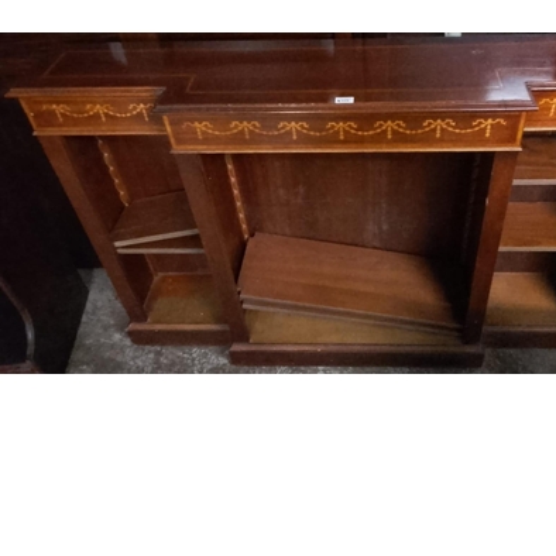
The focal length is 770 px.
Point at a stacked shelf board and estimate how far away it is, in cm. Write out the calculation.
Pixel: (349, 306)
Edges: (242, 292), (459, 318)
Apparent size = sqrt((459 - 242)**2 + (318 - 292)**2) = 219 px
Physical size ~ 64.4 cm
Depth = focal length * physical size / apparent size = 770 * 64.4 / 219 = 226.4 cm
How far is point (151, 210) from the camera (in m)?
2.17
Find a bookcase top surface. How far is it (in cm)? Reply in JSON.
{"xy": [371, 68], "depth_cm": 176.1}
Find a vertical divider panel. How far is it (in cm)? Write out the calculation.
Pixel: (487, 234)
Edges: (470, 342), (501, 153)
Apparent size = sqrt((501 - 470)**2 + (342 - 153)**2) = 192 px
Physical size ~ 47.8 cm
Depth = focal length * physical size / apparent size = 770 * 47.8 / 192 = 191.7 cm
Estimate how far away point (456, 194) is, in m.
2.12
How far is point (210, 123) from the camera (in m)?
1.71
